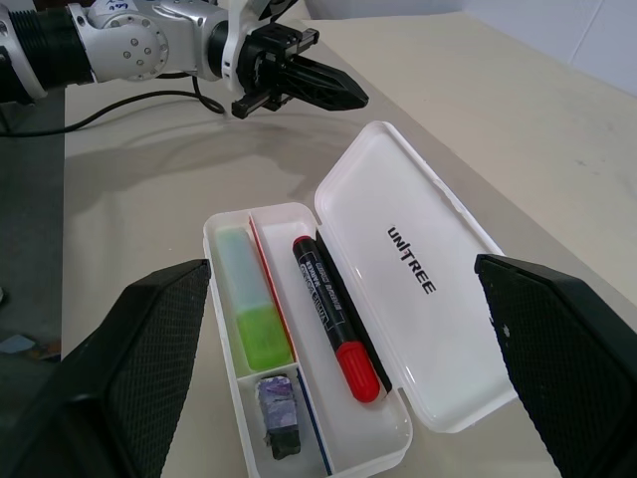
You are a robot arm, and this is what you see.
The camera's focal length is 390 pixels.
Relative to the camera, the pale green highlighter located at [253, 310] sits at a depth of 25 centimeters.
Relative to the camera, point [24, 57] sits at a depth of 28 centimeters.
Relative to the camera, point [347, 181] sits at a depth of 30 centimeters.
Relative to the camera, point [466, 237] sits at a depth of 22 centimeters.
Relative to the camera, point [331, 450] sits at a depth of 21 centimeters.
Relative to the camera, point [462, 172] sits at a depth of 42 centimeters.
From the camera's viewpoint, the farther of point [386, 384] and point [158, 376] is point [386, 384].
